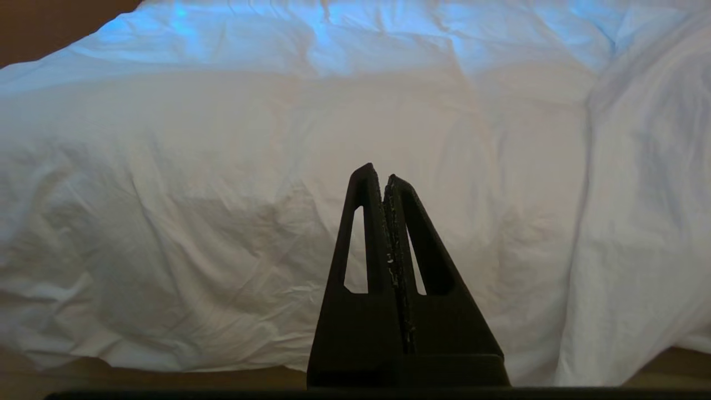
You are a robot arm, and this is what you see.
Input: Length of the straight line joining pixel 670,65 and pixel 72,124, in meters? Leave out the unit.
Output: 0.961
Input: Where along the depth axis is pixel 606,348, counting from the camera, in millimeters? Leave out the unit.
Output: 444
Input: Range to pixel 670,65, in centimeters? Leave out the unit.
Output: 60.8
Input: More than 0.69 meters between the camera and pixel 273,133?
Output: No
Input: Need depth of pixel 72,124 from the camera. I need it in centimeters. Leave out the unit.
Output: 50.6
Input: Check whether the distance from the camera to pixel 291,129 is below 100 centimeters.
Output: Yes
